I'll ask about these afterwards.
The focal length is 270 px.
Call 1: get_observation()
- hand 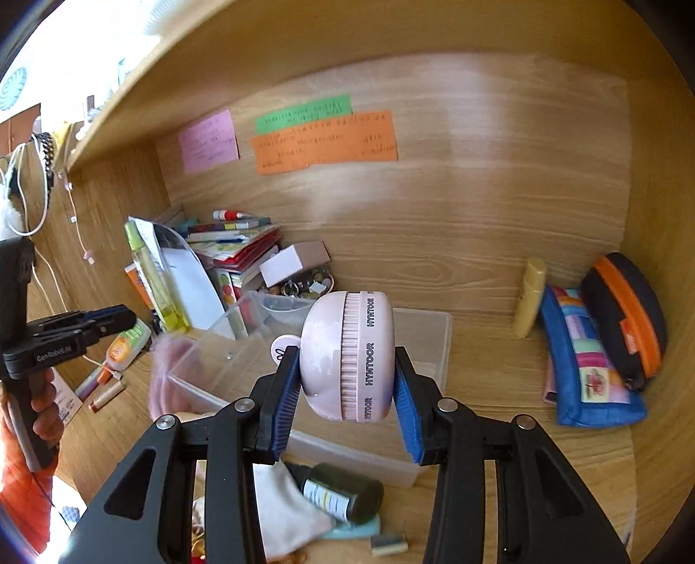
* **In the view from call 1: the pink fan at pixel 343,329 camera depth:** 0.103 metres
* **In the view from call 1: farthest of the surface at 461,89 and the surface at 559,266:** The surface at 559,266
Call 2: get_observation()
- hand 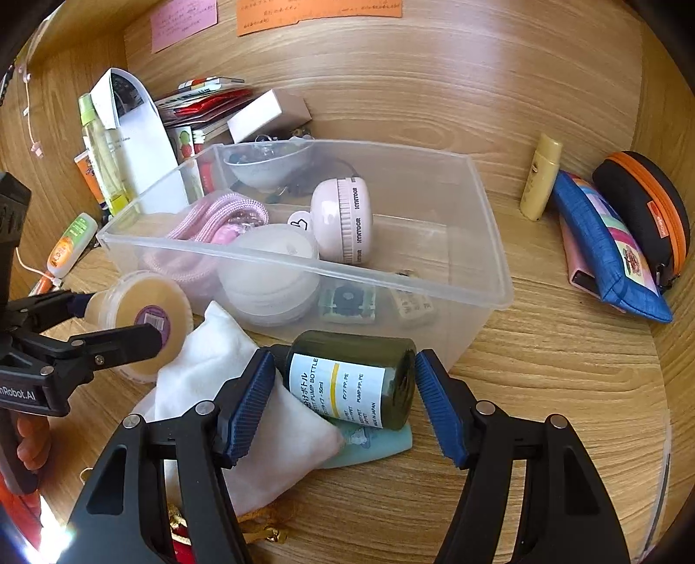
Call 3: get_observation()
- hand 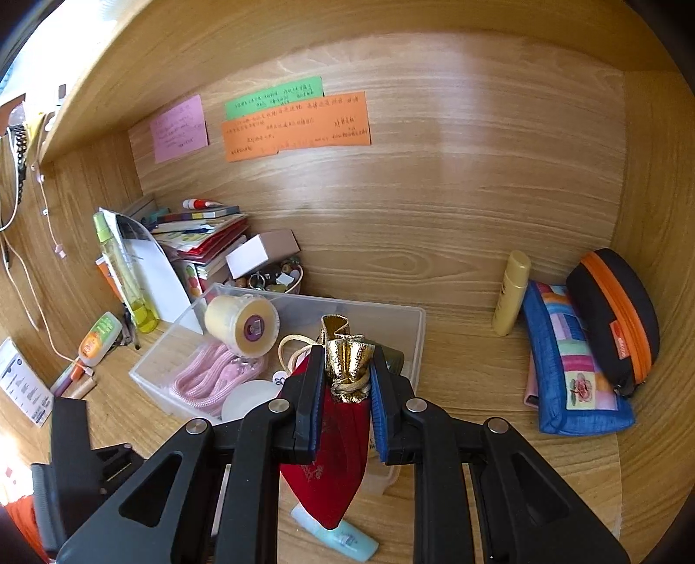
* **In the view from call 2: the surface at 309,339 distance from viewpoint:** 0.116 metres
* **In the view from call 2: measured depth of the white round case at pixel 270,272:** 0.111 metres
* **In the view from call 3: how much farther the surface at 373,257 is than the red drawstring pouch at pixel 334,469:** 0.257 metres
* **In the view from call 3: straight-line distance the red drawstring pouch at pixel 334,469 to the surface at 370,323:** 0.183 metres
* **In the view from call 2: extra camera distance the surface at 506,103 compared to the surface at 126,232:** 0.049 metres
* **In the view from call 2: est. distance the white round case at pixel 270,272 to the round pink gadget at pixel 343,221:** 0.065 metres
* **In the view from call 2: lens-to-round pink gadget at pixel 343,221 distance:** 0.157 metres
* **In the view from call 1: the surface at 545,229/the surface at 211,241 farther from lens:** The surface at 211,241
